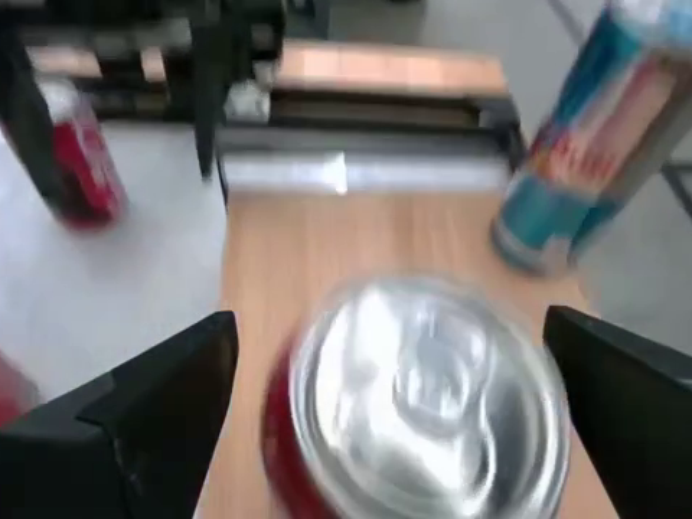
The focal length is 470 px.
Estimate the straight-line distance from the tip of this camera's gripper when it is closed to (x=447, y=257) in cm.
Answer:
17.0

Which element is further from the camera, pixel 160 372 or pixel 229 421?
pixel 229 421

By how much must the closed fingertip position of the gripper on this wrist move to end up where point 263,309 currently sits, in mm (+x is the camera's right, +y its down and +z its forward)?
(-54, 7, 132)

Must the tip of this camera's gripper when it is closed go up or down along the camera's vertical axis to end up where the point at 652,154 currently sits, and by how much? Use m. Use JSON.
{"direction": "up", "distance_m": 0.062}

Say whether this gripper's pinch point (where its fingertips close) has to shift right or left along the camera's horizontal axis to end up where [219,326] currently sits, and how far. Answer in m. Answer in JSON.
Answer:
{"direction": "left", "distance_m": 0.037}

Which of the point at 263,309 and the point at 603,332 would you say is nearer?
the point at 603,332

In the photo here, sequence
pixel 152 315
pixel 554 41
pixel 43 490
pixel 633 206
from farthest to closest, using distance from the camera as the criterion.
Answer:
pixel 554 41 > pixel 633 206 > pixel 152 315 > pixel 43 490

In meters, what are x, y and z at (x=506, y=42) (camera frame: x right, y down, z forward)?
(0.799, -1.078, 2.301)

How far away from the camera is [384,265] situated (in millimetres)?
263

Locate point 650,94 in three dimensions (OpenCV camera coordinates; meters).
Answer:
(0.113, -0.061, 0.171)

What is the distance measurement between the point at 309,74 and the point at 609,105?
500 mm

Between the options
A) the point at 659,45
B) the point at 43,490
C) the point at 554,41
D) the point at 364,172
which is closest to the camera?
the point at 43,490

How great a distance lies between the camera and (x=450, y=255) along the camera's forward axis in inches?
10.71

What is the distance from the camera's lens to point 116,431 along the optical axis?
0.062 meters

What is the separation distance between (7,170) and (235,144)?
232mm

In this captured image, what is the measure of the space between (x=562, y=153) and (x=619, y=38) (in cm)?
4.9

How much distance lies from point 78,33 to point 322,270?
0.563 feet

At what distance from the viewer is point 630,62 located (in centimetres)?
16.8

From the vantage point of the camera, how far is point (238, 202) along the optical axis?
0.281 metres

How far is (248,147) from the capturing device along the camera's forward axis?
53.3cm

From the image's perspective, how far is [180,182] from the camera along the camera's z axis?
1.605 ft

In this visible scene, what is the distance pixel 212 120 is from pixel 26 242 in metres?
0.282

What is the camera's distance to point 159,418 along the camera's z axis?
0.073 metres

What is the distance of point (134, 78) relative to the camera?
1.822ft

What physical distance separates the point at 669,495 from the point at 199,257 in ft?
1.353

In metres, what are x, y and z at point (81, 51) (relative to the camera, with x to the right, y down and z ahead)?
(-0.137, -0.108, 0.240)

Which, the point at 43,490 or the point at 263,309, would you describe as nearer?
the point at 43,490
